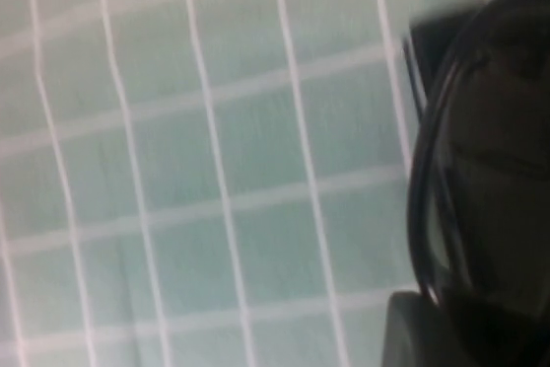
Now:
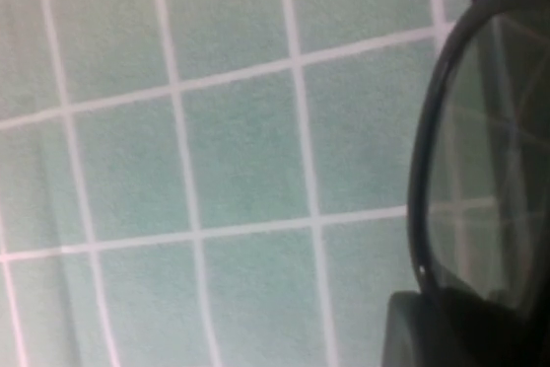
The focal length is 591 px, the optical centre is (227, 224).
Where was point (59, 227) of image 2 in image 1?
[137, 312]
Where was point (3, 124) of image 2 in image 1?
[96, 233]
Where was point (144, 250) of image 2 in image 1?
[206, 329]
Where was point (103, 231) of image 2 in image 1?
[174, 314]
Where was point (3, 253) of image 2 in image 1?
[89, 333]
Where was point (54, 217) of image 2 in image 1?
[134, 304]
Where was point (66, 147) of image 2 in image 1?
[146, 251]
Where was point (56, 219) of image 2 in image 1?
[135, 306]
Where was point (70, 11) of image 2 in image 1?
[155, 153]
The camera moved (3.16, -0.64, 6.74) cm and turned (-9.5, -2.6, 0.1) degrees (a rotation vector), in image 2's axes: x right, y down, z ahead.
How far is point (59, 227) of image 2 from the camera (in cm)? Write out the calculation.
Match in image 1: (137, 312)
Lens distortion: small
Corrected for the turn = (137, 312) rotated by (9.5, 2.6, -0.1) degrees = (165, 213)
Disparity in x = 165 − 59 = 106 px
Pixels from centre = 165 − 227 = -62 px
Depth = (focal length × move right − pixels from centre × move ahead) / disparity = (591 × 3.16 − (-62) × 6.74) / 106 = (1867.56 − (-417.88)) / 106 = 2285.44 / 106 = 21.6 cm
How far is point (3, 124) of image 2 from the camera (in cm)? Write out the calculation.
Match in image 1: (96, 233)
Lens distortion: small
Corrected for the turn = (96, 233) rotated by (9.5, 2.6, -0.1) degrees = (123, 135)
Disparity in x = 123 − 3 = 120 px
Pixels from centre = 123 − 227 = -104 px
Depth = (focal length × move right − pixels from centre × move ahead) / disparity = (591 × 3.16 − (-104) × 6.74) / 120 = (1867.56 − (-700.96)) / 120 = 2568.52 / 120 = 21.4 cm
